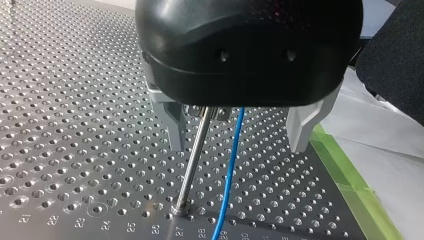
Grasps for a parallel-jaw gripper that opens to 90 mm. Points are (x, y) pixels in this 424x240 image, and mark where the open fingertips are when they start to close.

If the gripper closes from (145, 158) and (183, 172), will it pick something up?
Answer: No

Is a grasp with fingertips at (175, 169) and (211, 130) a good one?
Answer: Yes

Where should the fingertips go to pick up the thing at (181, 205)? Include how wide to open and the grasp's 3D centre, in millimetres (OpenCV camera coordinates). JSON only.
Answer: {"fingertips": [[179, 139], [217, 151]], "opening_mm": 30, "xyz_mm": [-13, 12, 227]}

